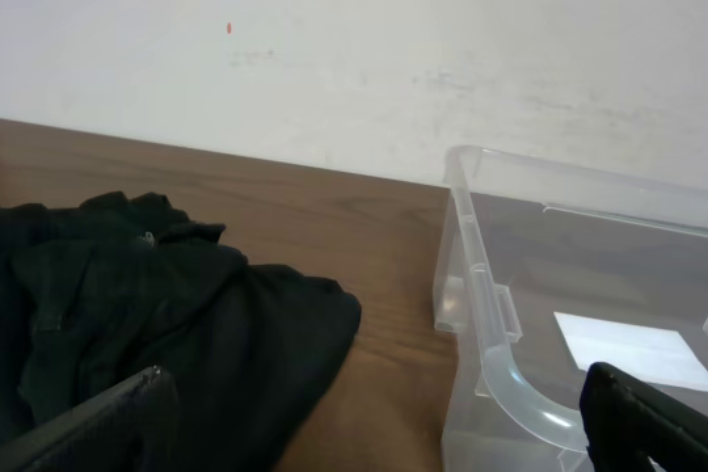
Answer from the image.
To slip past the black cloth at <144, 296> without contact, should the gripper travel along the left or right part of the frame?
right
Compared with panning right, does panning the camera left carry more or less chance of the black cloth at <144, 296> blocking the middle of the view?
more
